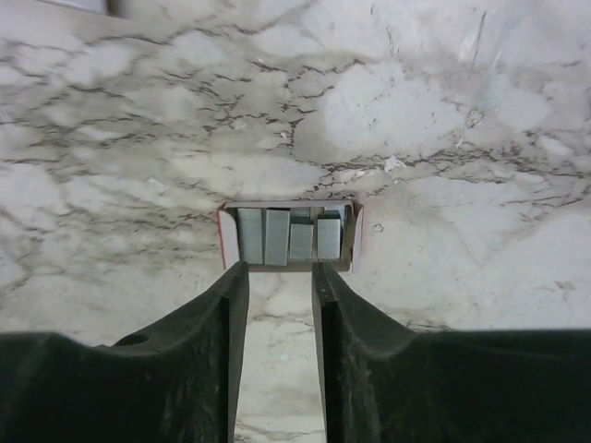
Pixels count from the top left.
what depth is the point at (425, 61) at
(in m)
Its depth is about 0.161 metres.

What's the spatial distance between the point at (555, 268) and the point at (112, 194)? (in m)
Estimated: 0.254 metres.

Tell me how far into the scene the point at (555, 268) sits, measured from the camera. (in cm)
It's 21.1 centimetres away.

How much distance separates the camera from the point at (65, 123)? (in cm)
It's 17.6 centimetres away.

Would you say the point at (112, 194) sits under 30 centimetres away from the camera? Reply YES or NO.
YES

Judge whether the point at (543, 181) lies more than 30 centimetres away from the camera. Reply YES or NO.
NO

